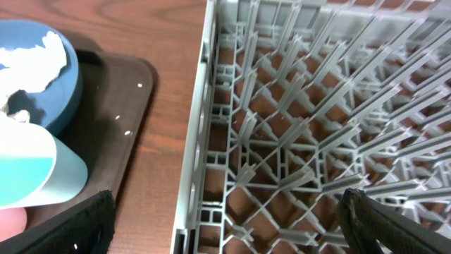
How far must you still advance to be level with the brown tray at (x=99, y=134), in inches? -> Approx. 7.8 in.
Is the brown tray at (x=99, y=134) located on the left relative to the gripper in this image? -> yep
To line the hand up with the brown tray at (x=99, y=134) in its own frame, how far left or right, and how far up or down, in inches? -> Left by 6.5 in, down by 2.5 in.
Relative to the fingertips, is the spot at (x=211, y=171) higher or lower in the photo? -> Higher.
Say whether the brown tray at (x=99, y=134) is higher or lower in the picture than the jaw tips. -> Higher.
